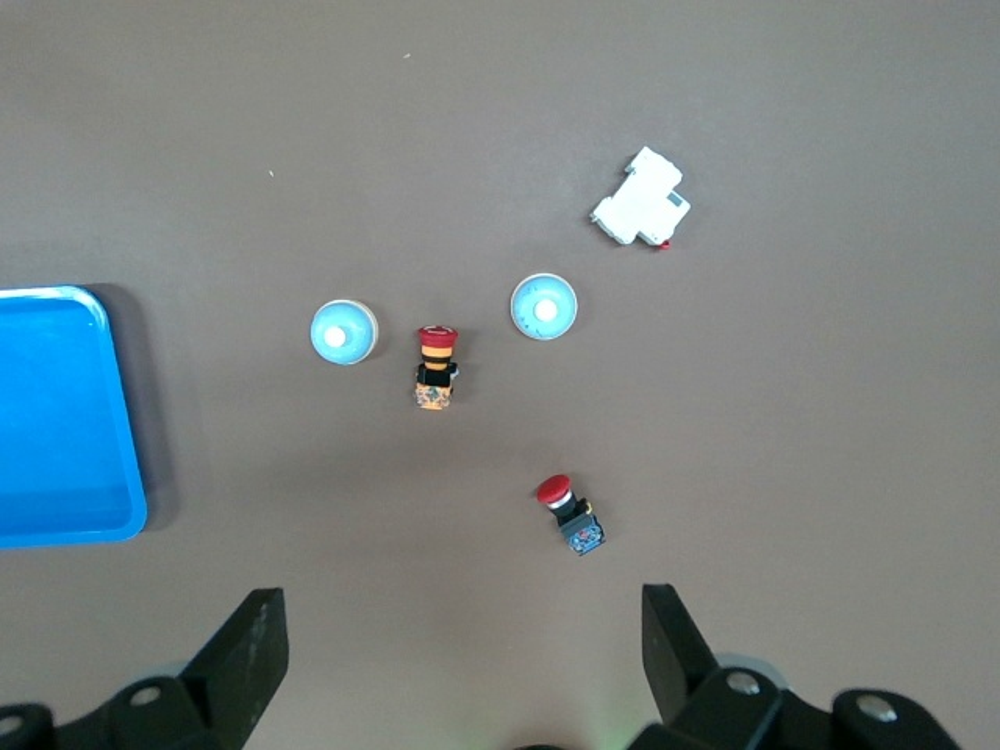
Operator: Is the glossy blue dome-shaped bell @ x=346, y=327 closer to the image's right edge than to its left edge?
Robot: No.
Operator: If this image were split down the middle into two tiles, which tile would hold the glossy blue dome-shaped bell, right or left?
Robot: Left.
